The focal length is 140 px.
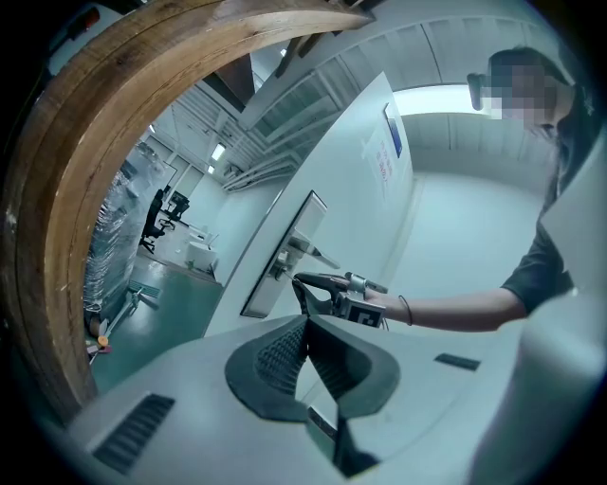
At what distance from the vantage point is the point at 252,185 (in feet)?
12.890

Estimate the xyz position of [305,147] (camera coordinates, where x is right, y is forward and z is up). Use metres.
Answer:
(0.013, 1.982, 1.495)

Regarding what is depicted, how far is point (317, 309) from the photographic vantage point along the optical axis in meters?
0.262

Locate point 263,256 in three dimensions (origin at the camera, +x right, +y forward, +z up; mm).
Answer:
(-85, 282, -27)

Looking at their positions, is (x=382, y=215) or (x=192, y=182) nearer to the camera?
(x=382, y=215)

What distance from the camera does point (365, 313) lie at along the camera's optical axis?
0.201 metres

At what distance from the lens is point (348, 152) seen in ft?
1.193

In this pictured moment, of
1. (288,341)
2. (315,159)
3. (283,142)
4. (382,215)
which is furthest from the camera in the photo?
(283,142)

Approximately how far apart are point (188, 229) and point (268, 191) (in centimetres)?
337.3

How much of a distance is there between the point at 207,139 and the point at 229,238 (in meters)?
2.555

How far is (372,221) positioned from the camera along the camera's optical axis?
0.570m

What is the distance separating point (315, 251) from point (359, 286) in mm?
120

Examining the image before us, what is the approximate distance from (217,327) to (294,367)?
25.8 cm

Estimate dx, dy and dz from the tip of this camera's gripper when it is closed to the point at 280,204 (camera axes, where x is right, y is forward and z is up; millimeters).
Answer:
(-57, 165, 131)

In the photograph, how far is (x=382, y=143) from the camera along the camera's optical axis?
0.487m

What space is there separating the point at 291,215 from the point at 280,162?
9.364ft

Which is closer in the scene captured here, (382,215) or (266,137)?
(382,215)

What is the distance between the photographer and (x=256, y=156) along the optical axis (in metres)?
2.854

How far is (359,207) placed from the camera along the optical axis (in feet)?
1.556

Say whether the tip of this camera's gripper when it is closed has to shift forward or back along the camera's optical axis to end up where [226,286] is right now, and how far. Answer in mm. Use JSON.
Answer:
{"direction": "forward", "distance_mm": 140}

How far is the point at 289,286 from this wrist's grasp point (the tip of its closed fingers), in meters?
0.256

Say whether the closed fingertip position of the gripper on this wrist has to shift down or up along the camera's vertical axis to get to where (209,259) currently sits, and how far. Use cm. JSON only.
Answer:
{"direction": "down", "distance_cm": 33.2}

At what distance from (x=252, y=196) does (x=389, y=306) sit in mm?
4007

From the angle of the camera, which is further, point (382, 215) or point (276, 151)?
point (276, 151)

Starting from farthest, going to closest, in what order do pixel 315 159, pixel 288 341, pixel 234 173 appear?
pixel 234 173, pixel 315 159, pixel 288 341

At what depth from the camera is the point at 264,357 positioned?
60 mm

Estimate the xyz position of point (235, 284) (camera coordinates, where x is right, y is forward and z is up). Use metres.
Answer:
(-0.135, 0.258, -0.081)
